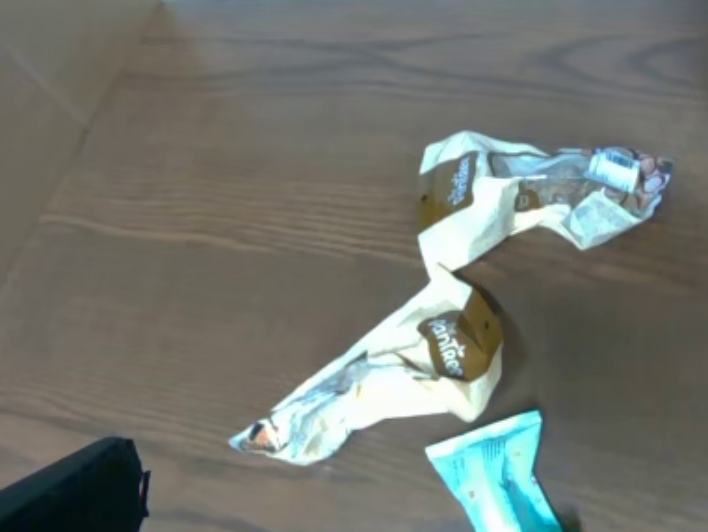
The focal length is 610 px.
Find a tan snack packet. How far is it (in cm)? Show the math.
Pixel: (500, 188)
Edge pixels: (420, 201), (658, 201)
Size in the image = 658 - 420 = 238 px
Physical size: about 19.7 cm
Distance from the camera = focal length * physical size / size in the image = 610 * 19.7 / 238 = 50.5 cm
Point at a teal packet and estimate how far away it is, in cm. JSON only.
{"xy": [484, 462], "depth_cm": 40.5}
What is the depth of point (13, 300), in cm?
60.4
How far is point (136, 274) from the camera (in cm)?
58.9
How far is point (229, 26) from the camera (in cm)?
74.0
